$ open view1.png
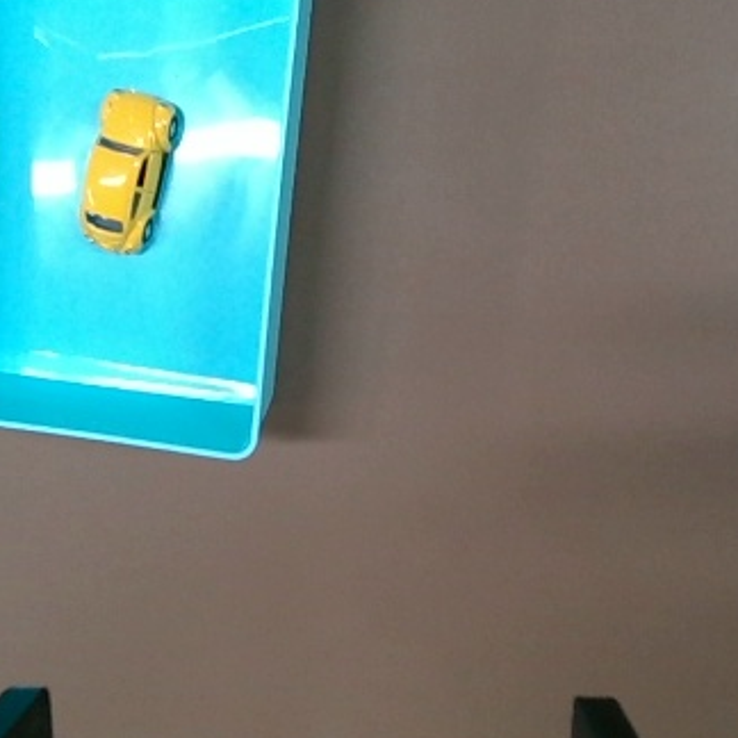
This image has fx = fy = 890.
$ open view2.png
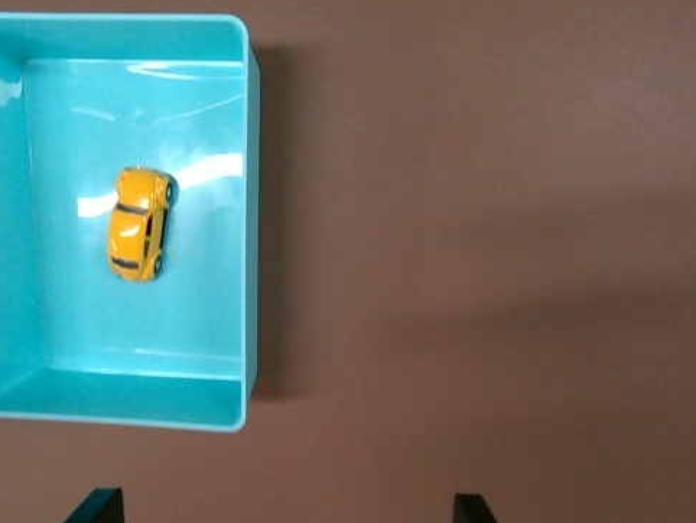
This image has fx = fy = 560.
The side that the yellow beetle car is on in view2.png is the left.
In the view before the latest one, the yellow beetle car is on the left.
